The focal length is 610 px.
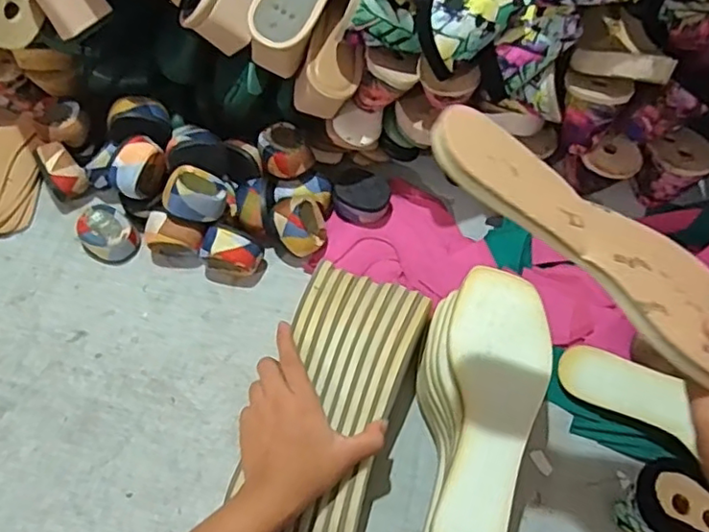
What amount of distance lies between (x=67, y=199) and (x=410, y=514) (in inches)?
19.16

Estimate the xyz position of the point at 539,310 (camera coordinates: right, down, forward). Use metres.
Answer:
(0.159, 0.038, 0.527)

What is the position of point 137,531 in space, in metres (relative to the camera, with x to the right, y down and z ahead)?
(-0.188, 0.230, 0.525)

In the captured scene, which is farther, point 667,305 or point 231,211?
point 231,211

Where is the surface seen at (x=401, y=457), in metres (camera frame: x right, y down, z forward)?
(0.044, 0.178, 0.568)

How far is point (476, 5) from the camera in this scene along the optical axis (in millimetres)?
495

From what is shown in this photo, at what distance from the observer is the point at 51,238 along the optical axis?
66.1 centimetres

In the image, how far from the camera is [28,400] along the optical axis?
1.880 ft

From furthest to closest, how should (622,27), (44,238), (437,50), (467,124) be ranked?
(44,238) > (622,27) > (437,50) > (467,124)

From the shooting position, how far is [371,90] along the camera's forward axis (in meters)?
0.595

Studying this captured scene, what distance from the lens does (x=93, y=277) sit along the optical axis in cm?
64.3

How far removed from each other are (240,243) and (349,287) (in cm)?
13.1

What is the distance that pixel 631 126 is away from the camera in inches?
24.65

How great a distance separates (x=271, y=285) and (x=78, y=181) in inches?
9.51

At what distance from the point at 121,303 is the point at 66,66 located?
0.883ft

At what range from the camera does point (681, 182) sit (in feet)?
2.070

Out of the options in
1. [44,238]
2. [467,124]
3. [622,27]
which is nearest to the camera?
[467,124]

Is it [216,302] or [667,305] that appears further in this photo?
[216,302]

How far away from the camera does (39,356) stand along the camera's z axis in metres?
0.592

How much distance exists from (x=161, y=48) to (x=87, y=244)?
0.219m

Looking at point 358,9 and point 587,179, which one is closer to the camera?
point 358,9

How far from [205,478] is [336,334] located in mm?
179

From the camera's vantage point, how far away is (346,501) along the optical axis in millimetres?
494
